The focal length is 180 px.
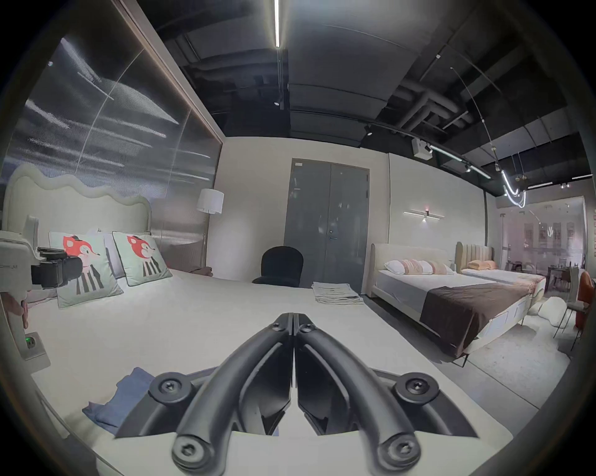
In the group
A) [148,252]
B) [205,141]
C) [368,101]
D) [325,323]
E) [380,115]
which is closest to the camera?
[325,323]

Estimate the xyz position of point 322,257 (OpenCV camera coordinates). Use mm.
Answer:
(401, 317, 2923)

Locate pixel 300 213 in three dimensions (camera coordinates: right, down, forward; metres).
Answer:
(0.037, -0.417, 2.906)

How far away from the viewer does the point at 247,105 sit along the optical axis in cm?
288.0

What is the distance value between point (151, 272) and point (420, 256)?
3.68 metres

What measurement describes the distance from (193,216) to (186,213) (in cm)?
19.2

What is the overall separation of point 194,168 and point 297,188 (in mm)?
1698

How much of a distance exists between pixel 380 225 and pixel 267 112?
10.209 ft

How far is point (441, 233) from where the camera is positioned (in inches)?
116.57

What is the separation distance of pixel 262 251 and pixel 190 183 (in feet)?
5.07

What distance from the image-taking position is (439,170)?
3.00 meters

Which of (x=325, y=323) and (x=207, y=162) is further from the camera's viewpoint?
(x=207, y=162)

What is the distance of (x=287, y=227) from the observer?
289.0cm

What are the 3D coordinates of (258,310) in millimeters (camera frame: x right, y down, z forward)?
(-198, 359, 821)

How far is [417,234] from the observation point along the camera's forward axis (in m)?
2.94

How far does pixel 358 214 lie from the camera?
9.674ft

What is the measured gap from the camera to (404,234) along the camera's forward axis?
2.93m

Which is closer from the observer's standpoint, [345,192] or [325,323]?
[325,323]

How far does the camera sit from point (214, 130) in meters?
2.41

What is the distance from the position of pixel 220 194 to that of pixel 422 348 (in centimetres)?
285.8

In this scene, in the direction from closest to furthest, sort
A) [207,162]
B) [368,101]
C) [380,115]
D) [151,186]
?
1. [151,186]
2. [368,101]
3. [207,162]
4. [380,115]

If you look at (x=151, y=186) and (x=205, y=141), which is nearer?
(x=151, y=186)

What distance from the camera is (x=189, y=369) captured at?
0.32 m
